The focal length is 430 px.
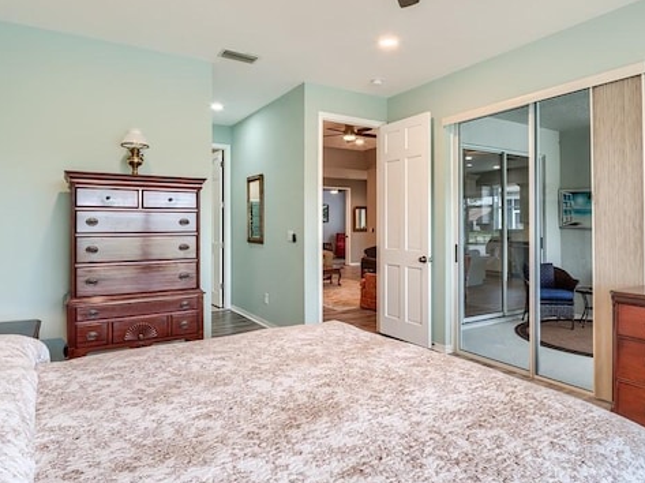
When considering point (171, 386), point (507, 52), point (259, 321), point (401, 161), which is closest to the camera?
point (171, 386)

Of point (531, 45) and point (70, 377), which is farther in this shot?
point (531, 45)

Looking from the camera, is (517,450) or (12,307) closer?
(517,450)

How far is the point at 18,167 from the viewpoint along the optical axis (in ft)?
10.6

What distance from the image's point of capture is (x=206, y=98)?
3881 mm

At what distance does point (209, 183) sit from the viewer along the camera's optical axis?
3900mm

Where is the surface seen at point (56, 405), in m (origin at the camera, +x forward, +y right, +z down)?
(1.43, -0.84, 0.52)

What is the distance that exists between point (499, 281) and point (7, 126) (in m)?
4.26

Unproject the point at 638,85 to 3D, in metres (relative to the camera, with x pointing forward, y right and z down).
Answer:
(2.66, 2.07, -1.02)

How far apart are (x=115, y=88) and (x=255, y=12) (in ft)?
4.55

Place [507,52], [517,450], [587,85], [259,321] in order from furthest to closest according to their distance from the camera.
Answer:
1. [259,321]
2. [507,52]
3. [587,85]
4. [517,450]

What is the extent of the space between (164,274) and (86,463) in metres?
2.27

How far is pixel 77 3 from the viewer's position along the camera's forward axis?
286 centimetres

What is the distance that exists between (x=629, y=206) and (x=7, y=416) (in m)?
3.33

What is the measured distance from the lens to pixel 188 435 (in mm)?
1206

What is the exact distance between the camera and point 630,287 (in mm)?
2651

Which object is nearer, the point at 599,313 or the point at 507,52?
the point at 599,313

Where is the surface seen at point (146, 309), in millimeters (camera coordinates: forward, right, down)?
(3143, -1244, 475)

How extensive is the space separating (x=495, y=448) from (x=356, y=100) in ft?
13.6

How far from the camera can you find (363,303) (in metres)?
6.71

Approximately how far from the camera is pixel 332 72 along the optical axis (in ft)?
13.4

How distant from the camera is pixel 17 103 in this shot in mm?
3218

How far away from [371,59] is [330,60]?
365 millimetres
